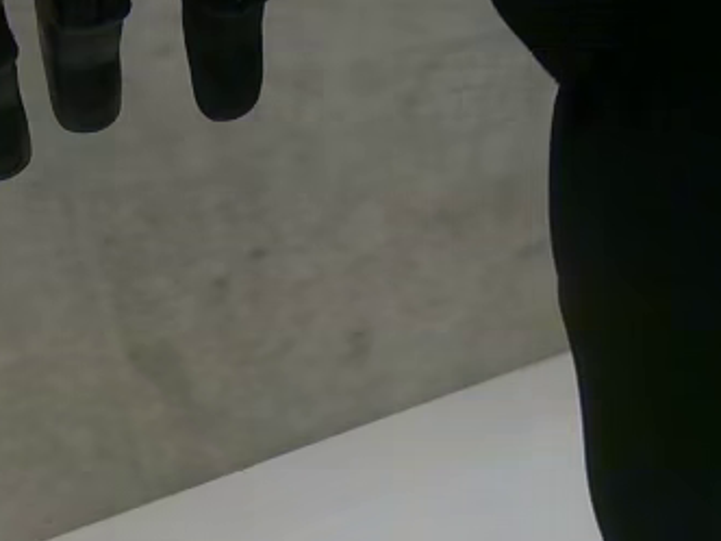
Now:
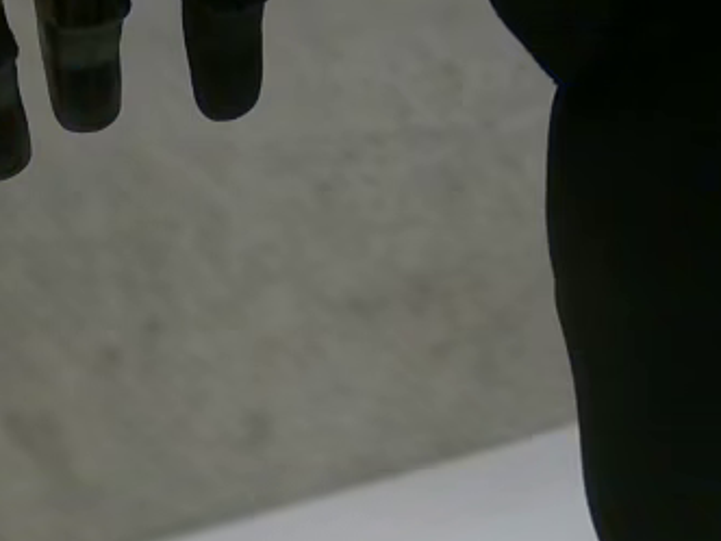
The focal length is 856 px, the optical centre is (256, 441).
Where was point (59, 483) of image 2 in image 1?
[182, 408]
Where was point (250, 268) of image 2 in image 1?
[343, 189]
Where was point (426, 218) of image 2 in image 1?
[510, 123]
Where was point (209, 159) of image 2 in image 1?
[298, 85]
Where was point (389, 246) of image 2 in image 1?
[475, 155]
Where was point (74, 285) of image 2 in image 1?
[182, 220]
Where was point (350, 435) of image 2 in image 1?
[447, 344]
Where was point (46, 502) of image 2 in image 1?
[172, 427]
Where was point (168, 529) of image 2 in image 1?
[283, 444]
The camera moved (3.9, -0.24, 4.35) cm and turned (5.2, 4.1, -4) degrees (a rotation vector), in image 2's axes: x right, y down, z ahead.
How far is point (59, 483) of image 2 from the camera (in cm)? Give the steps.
Same point in image 1: (182, 408)
Lens distortion: small
With the camera's turn undone = (182, 408) rotated by (-5.2, -4.1, 4) degrees = (120, 478)
Parallax in x = 120 − 59 = 61 px
Pixels from centre = 120 − 256 = -136 px
Depth = (focal length × move right − pixels from centre × move ahead) ÷ parallax = (856 × 3.9 − (-136) × 4.35) ÷ 61 = (3338.4 − (-591.6)) ÷ 61 = 3930 ÷ 61 = 64.4 cm
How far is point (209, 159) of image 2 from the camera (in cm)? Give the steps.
Same point in image 1: (298, 85)
Lens distortion: small
With the camera's turn undone = (298, 85) rotated by (-5.2, -4.1, 4) degrees = (258, 175)
Parallax in x = 258 − 209 = 49 px
Pixels from centre = 258 − 256 = 2 px
Depth = (focal length × move right − pixels from centre × move ahead) ÷ parallax = (856 × 3.9 − 2 × 4.35) ÷ 49 = (3338.4 − 8.7) ÷ 49 = 3329.7 ÷ 49 = 68.0 cm
